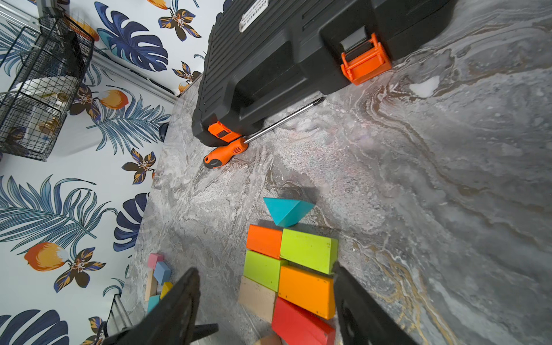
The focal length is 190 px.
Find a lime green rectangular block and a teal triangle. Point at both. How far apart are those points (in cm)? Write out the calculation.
Lime green rectangular block: at (311, 250), depth ≈ 19.4 cm
Teal triangle: at (288, 211), depth ≈ 20.9 cm
Difference in the image plane ≈ 4.0 cm
Depth difference = 20.9 - 19.4 = 1.5 cm
Distance = √(difference in the image plane² + depth difference²) = √(4.0² + 1.5²) = 4.3 cm
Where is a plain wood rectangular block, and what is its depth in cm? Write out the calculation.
Position in the image: (257, 297)
Edges: (250, 311), (263, 286)
Size in the image = √((263 - 250)² + (311 - 286)²) = 28 px
True size ≈ 3.3 cm
Distance = focal length × true size / size in the image = 190 × 3.3 / 28 = 22.4 cm
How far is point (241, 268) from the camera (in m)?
0.276
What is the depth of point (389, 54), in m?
0.184
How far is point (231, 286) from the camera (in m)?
0.281
